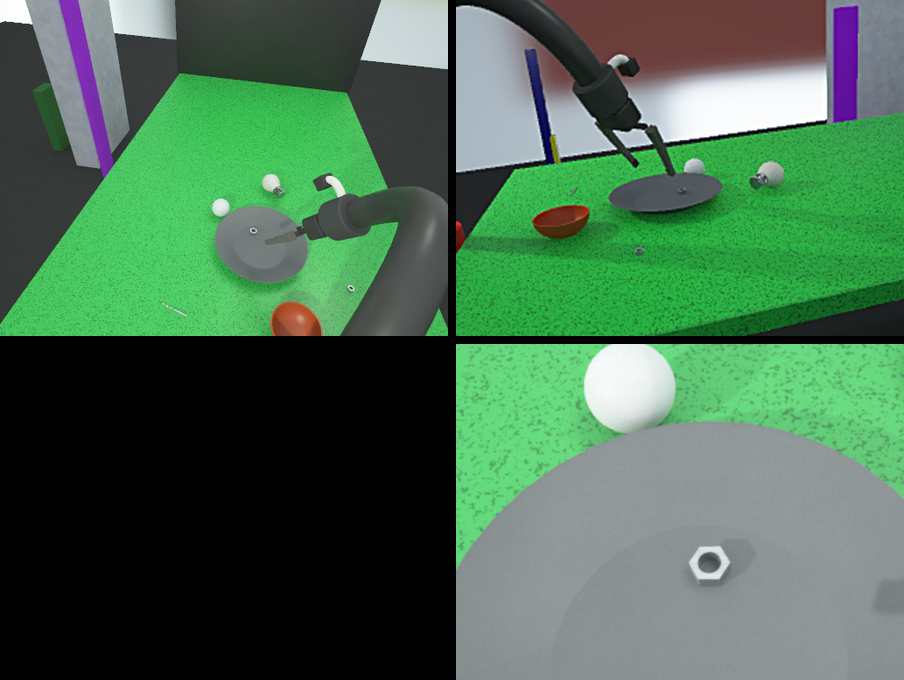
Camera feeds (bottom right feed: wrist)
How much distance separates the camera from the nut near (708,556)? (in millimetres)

273 millimetres

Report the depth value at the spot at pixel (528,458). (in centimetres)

32.9 centimetres

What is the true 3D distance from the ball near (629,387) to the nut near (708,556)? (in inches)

3.5 inches

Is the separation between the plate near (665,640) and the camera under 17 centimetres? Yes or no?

No

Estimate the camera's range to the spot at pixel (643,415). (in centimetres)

29.8 centimetres

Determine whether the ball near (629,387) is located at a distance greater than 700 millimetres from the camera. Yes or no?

No

